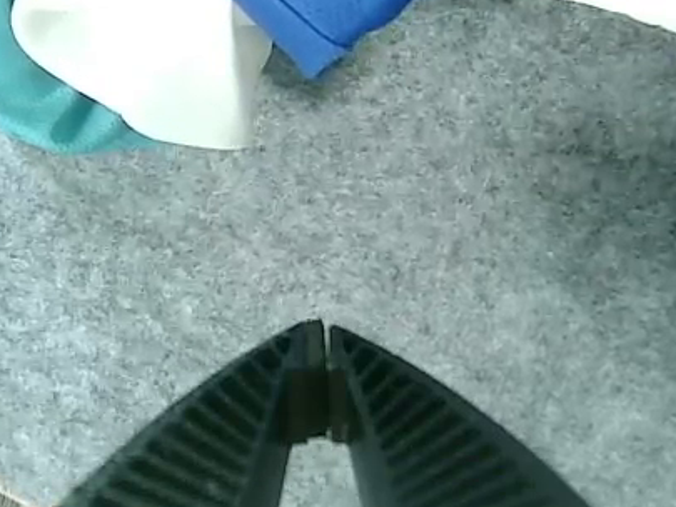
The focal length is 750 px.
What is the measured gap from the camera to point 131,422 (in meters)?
0.234

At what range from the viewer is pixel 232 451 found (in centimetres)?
10.2

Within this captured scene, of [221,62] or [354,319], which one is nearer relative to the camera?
[221,62]

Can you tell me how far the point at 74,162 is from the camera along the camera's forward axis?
0.742 feet

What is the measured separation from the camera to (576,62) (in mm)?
179

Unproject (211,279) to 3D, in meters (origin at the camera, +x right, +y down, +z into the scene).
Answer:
(-0.036, 0.007, 0.219)

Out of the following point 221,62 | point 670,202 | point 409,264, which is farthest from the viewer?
point 409,264

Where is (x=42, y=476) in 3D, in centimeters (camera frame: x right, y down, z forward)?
(-9.3, 7.0, 24.7)

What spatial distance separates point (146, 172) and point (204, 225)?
0.023 meters

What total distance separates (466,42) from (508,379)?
0.088m

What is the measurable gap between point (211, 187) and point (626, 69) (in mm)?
115

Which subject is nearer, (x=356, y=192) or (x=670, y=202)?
(x=670, y=202)

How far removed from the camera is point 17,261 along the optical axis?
0.778 feet

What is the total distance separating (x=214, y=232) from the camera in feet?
0.710

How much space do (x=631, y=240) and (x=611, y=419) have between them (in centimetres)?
4.6

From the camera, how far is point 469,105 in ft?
0.620

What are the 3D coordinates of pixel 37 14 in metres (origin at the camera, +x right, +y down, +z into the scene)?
(-0.055, -0.044, 0.139)

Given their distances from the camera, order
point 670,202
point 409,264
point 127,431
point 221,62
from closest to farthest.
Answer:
1. point 221,62
2. point 670,202
3. point 409,264
4. point 127,431

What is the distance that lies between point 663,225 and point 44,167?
0.574ft

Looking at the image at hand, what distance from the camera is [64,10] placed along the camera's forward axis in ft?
0.455

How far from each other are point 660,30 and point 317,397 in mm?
121

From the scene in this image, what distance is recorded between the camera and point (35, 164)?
0.230 m

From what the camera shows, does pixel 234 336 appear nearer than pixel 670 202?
No
